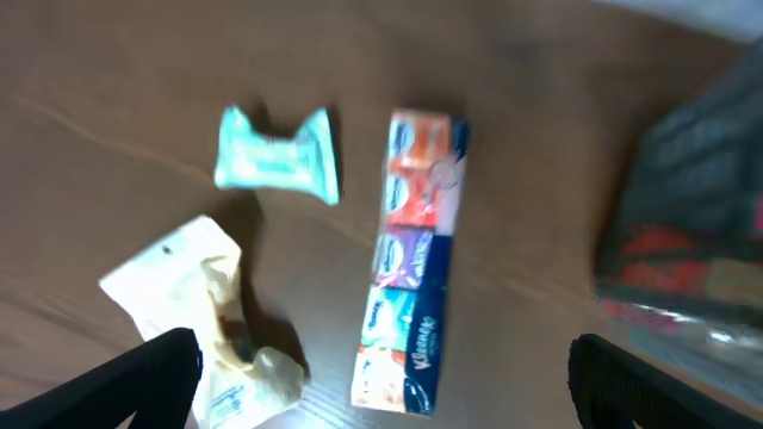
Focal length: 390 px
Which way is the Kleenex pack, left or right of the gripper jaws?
Going by the photo, right.
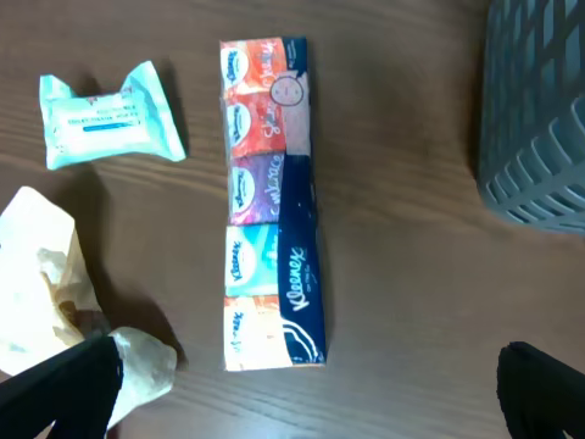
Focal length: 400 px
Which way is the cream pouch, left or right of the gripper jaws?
Going by the photo, left.
